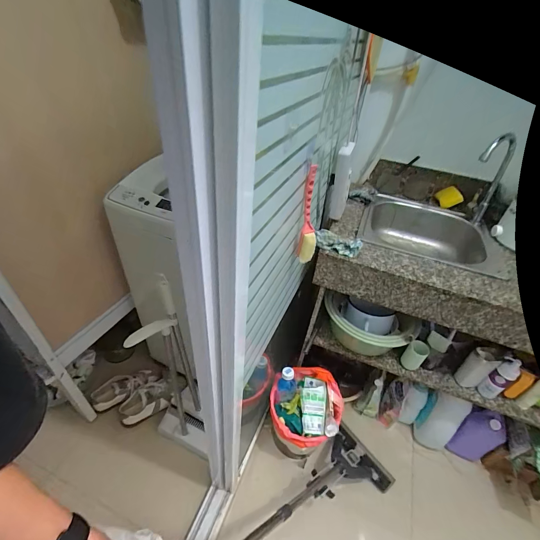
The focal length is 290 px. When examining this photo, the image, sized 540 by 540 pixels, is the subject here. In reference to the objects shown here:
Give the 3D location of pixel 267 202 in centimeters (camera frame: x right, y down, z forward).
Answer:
(-0.4, -9.5, 41.3)

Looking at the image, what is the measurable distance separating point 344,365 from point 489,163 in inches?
36.28

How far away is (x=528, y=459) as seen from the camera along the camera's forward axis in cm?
100.5

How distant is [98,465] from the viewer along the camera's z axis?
1.009 meters

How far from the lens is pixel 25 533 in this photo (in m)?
0.285

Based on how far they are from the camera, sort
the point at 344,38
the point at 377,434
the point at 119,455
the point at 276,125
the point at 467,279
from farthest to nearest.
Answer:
the point at 377,434, the point at 119,455, the point at 467,279, the point at 344,38, the point at 276,125

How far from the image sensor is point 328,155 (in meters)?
0.724

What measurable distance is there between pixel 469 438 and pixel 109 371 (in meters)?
1.468

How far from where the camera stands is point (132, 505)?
939mm

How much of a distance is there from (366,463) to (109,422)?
96.8 centimetres

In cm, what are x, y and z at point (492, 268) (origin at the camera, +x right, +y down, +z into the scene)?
(61.5, -0.4, 81.5)

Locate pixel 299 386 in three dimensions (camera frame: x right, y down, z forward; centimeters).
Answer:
(10.5, 42.0, 106.4)

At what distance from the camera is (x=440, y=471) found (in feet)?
3.914

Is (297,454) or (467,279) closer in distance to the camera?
(467,279)

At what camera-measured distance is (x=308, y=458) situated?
110.9cm

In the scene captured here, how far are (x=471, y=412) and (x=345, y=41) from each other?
1.238m

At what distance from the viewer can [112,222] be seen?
868 millimetres

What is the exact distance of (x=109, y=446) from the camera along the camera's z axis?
3.461 ft

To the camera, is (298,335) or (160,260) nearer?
(160,260)

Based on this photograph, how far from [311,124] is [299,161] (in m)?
0.067

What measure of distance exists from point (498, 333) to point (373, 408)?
65.1 cm

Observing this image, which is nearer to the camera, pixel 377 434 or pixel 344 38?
pixel 344 38

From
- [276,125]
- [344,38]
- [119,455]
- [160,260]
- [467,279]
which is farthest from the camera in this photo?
[119,455]
